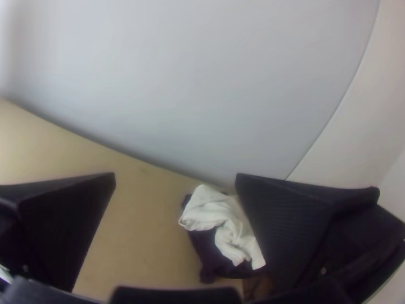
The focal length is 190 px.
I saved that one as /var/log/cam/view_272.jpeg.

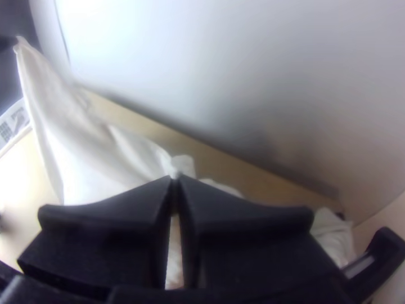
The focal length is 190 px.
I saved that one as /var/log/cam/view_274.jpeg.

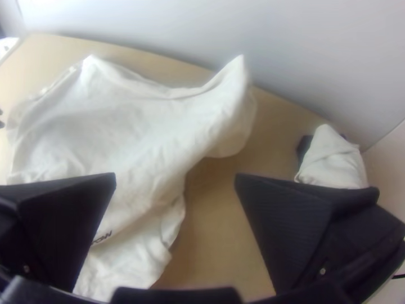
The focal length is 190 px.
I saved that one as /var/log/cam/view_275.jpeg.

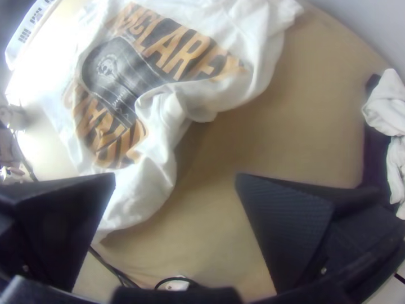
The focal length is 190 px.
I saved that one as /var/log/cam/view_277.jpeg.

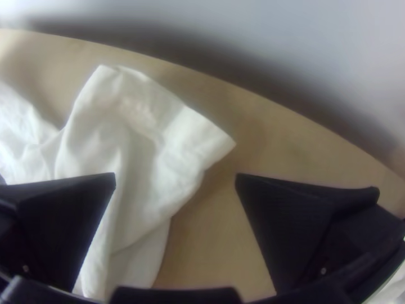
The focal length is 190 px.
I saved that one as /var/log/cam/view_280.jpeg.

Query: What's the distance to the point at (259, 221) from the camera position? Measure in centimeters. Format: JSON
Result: {"result_cm": 8.7}
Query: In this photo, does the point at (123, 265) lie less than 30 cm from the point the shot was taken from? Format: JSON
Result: {"result": true}
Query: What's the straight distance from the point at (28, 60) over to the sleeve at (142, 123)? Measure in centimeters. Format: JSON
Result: {"result_cm": 26.4}
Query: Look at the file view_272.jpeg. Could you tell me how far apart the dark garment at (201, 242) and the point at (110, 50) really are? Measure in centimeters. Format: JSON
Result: {"result_cm": 59.9}
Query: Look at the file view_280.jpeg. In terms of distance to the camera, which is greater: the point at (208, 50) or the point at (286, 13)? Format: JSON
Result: {"result": "point at (208, 50)"}
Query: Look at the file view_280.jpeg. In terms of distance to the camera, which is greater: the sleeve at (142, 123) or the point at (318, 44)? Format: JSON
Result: {"result": "point at (318, 44)"}
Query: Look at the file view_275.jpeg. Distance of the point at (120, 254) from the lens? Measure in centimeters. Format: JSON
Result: {"result_cm": 24.4}
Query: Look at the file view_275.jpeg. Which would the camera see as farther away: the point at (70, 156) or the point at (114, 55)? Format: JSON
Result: {"result": "point at (114, 55)"}
